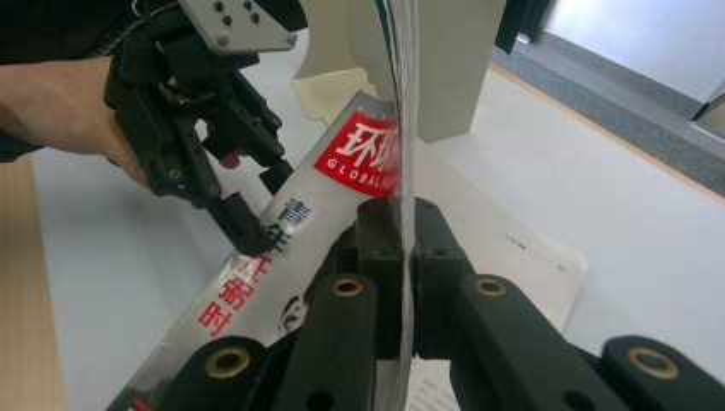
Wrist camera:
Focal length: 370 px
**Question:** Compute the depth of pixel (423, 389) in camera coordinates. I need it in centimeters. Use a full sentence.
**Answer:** In camera coordinates, pixel (423, 389) has a depth of 22.9 cm.

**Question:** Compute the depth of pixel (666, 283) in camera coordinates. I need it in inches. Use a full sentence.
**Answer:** From the lens, pixel (666, 283) is about 11.1 in away.

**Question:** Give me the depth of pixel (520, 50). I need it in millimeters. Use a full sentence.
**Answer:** Along the camera's viewing axis, pixel (520, 50) is 1834 mm out.

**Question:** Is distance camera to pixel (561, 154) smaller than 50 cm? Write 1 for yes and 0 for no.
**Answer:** 1

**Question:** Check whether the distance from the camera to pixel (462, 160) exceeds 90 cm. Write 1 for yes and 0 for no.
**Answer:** 0

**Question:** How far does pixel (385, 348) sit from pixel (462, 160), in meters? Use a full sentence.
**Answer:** The direct distance between pixel (462, 160) and pixel (385, 348) works out to 0.312 m.

